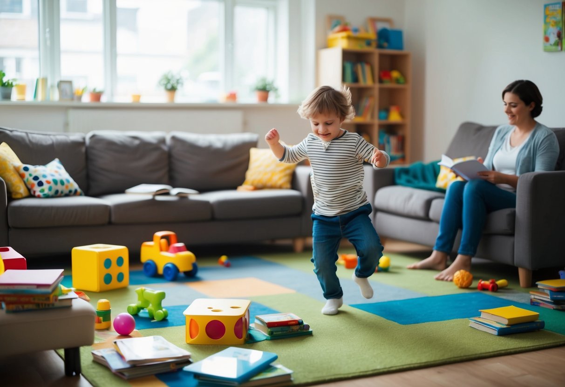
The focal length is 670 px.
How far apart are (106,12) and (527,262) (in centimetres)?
370

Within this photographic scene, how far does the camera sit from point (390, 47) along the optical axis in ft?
19.4

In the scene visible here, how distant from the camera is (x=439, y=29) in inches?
225

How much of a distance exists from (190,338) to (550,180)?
6.79 ft

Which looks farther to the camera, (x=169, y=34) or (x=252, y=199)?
(x=169, y=34)

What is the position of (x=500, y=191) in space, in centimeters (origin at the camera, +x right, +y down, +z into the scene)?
(119, -1, 366)

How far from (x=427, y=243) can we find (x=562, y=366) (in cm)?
186

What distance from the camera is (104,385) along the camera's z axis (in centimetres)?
205

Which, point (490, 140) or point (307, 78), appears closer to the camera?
point (490, 140)

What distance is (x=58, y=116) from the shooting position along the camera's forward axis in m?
5.04

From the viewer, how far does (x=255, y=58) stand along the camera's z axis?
234 inches

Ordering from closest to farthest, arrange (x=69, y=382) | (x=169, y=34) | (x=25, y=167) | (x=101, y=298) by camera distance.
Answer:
1. (x=69, y=382)
2. (x=101, y=298)
3. (x=25, y=167)
4. (x=169, y=34)

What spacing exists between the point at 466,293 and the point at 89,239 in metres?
2.18

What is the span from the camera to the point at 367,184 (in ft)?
15.3

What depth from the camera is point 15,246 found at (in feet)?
12.6

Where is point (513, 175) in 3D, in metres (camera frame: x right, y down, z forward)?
(1.28, -0.10, 3.71)

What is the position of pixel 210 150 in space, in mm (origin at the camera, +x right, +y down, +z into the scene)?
(-521, -317, 4863)

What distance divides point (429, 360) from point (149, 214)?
2.29 metres

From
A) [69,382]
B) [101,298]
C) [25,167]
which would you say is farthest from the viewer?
[25,167]

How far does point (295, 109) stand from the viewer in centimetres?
584

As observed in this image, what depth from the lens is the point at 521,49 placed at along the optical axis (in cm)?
483

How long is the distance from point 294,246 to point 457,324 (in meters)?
1.99

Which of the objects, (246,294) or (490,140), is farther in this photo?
(490,140)
